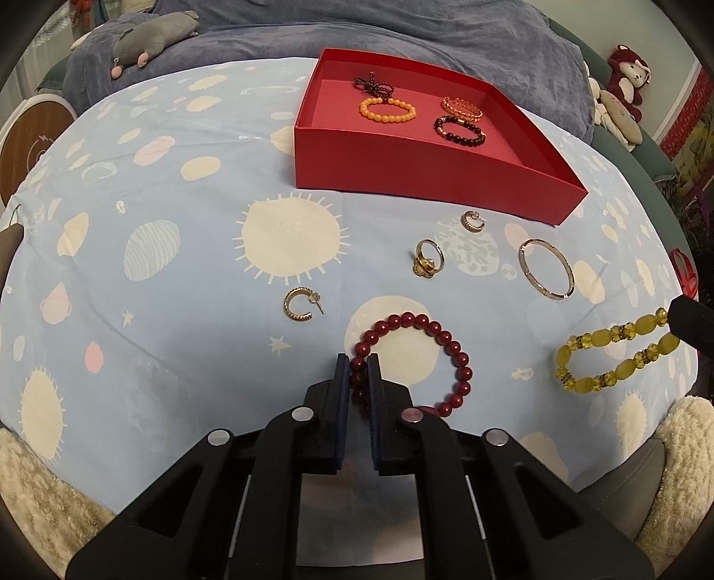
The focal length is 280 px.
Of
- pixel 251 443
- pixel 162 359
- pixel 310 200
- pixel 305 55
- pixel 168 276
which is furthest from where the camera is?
pixel 305 55

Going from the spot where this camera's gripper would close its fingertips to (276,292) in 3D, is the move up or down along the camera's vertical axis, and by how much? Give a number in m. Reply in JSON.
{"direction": "up", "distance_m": 0.033}

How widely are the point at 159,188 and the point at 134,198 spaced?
24mm

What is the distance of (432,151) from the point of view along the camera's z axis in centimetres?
14.8

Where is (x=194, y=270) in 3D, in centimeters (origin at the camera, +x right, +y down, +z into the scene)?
(-9.3, -1.1, 13.7)

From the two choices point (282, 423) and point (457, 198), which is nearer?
point (282, 423)

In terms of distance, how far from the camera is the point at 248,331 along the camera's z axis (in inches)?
5.00

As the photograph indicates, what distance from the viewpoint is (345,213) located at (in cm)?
17.1

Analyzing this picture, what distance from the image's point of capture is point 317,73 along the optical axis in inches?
8.30

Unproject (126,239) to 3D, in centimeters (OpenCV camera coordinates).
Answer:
(-16.0, -3.5, 13.7)

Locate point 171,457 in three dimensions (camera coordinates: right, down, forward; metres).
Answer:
(-0.088, 0.079, 0.090)

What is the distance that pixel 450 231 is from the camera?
0.584 feet

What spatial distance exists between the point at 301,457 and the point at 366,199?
0.522ft

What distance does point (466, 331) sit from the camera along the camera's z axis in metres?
0.145

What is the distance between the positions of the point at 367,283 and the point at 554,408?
0.143m

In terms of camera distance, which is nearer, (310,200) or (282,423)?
(282,423)

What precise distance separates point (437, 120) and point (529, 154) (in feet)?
0.363

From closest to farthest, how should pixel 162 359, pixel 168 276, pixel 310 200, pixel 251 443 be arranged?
pixel 251 443, pixel 162 359, pixel 168 276, pixel 310 200

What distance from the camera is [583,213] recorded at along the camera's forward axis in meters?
0.236

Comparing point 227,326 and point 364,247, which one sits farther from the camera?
point 364,247

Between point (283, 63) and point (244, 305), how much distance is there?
1.378ft

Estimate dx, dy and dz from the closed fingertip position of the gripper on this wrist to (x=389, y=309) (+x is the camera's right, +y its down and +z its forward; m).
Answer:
(0.017, -0.024, 0.014)

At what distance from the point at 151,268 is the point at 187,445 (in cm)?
10.4

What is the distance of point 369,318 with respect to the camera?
14.1 cm

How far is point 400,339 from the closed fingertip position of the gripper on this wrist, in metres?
0.025

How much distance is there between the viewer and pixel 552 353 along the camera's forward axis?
5.71 inches

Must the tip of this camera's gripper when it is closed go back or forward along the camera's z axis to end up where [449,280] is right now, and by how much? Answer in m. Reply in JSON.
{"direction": "forward", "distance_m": 0.029}
